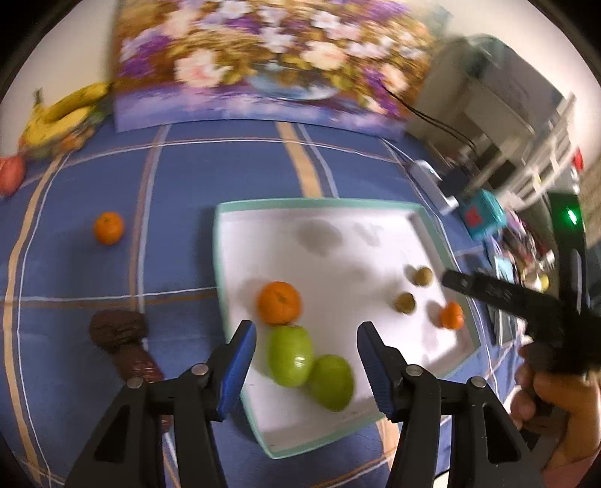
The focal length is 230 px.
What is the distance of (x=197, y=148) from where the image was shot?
0.881 feet

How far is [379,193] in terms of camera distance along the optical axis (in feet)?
1.09

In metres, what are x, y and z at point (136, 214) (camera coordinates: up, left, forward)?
(0.056, 0.186, 0.203)

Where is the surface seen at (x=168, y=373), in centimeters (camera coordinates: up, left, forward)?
(-9.3, 11.4, 15.5)

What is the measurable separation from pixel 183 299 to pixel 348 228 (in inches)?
8.03

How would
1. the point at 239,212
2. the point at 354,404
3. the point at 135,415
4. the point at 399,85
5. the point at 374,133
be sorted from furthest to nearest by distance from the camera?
1. the point at 374,133
2. the point at 399,85
3. the point at 239,212
4. the point at 354,404
5. the point at 135,415

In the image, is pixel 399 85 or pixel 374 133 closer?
pixel 399 85

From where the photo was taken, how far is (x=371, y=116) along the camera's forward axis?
0.39 meters

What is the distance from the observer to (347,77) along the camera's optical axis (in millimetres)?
309

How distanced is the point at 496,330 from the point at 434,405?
0.38 m

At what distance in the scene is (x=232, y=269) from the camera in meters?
0.21

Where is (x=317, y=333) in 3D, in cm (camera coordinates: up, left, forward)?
(-6.6, -1.3, 21.0)

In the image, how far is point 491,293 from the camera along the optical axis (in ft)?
0.40

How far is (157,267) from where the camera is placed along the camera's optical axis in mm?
191

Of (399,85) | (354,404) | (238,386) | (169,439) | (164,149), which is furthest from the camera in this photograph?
(399,85)

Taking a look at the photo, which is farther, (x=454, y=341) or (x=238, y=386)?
(x=454, y=341)

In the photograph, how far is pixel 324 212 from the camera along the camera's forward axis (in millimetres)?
269

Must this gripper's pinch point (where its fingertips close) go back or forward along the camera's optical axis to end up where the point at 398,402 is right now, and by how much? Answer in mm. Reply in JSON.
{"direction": "back", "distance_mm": 67}

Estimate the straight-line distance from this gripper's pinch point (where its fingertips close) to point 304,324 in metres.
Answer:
0.08

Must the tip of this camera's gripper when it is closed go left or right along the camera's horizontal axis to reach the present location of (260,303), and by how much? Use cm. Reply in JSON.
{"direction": "left", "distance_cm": 3.5}

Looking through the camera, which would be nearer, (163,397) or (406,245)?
(163,397)

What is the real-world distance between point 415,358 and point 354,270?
0.13 m

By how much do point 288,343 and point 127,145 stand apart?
35.9cm

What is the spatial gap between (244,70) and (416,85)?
349 millimetres

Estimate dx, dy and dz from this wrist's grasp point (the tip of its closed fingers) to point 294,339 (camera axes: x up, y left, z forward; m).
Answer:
(-0.022, 0.007, 0.036)

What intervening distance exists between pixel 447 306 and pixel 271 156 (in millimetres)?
307

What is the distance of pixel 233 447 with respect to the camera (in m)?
0.14
